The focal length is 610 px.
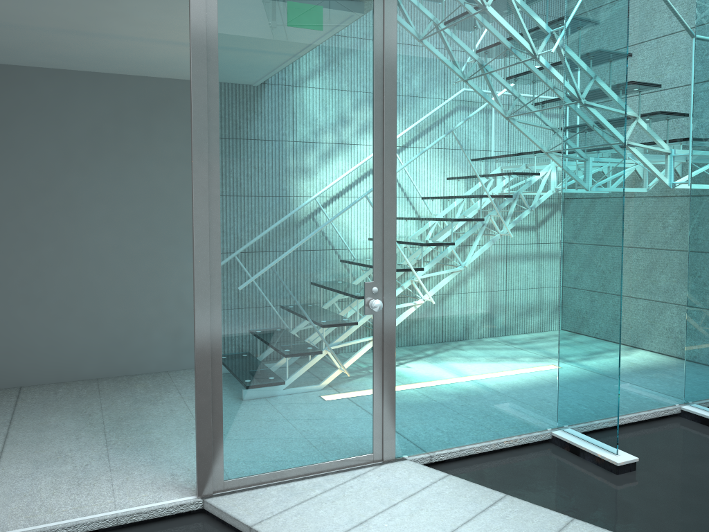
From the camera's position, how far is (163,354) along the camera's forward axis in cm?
423

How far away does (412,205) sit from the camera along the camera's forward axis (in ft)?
8.89

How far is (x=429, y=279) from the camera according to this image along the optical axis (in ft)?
9.07

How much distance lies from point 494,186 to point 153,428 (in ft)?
6.87

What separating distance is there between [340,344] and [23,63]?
2.72 metres

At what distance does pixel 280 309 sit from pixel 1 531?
48.6 inches

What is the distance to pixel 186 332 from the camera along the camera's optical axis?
14.1 feet

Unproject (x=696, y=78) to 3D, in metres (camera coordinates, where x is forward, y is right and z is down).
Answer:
(3.40, 1.90, -0.92)

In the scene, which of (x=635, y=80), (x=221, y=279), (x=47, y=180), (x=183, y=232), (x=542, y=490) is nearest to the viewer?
(x=221, y=279)

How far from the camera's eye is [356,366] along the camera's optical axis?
2.64 metres

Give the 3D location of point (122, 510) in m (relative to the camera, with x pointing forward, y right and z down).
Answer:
(2.28, -0.86, 0.99)

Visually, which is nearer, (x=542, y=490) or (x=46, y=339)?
(x=542, y=490)

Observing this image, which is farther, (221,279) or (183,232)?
(183,232)

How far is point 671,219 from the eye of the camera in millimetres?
3401

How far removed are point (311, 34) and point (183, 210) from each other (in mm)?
2115

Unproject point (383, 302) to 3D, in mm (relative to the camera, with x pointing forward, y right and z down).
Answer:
(2669, 128, 251)

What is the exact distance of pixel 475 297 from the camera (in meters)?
2.88

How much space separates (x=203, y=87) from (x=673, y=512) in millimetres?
2431

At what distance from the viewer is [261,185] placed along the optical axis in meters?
2.42

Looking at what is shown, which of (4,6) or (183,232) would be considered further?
(183,232)

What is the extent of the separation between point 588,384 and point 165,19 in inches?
104

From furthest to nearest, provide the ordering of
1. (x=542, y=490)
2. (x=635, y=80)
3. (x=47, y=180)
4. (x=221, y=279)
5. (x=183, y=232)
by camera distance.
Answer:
(x=183, y=232), (x=47, y=180), (x=635, y=80), (x=542, y=490), (x=221, y=279)

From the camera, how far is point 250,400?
8.04 feet
